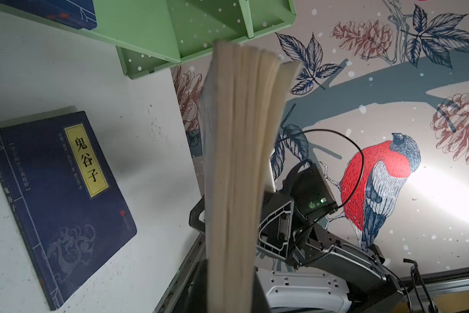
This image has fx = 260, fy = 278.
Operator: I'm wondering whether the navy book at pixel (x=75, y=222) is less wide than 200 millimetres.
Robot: Yep
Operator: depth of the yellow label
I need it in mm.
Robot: ~348 millimetres
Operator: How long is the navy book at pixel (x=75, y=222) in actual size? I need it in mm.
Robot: ~183 millimetres
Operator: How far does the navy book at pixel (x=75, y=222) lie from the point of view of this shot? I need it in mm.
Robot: ~307 millimetres
